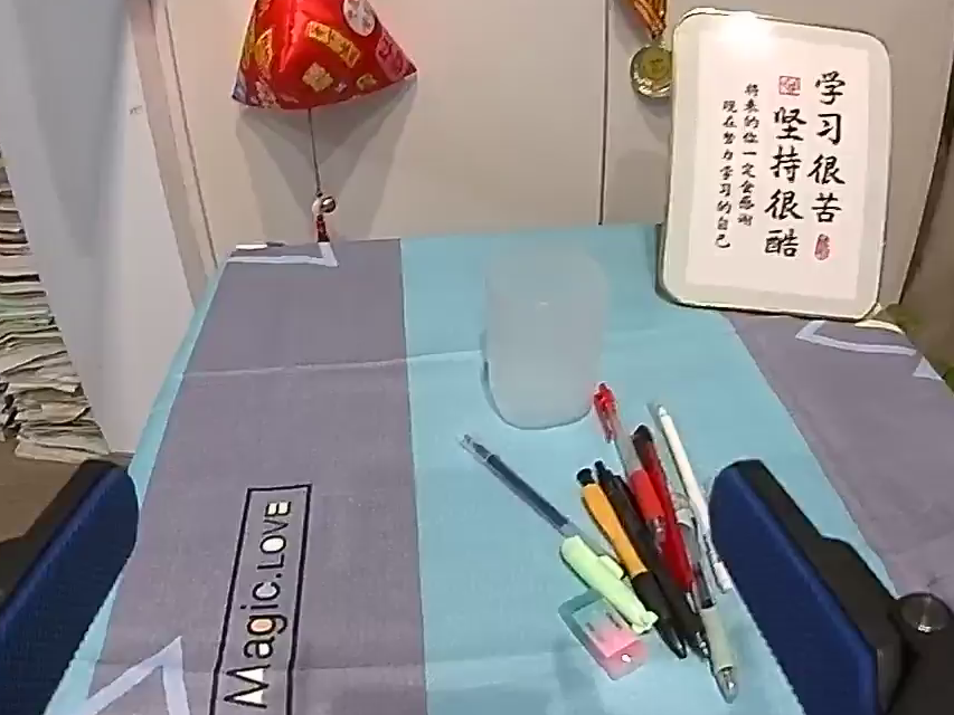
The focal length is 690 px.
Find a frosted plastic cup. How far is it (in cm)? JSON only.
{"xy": [542, 294], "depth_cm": 38.4}
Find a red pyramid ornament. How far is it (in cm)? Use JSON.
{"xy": [319, 47], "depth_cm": 63.0}
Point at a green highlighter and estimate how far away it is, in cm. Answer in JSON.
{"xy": [598, 572], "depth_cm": 31.4}
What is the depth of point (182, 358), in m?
0.504
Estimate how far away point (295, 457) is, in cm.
41.1
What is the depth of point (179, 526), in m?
0.360
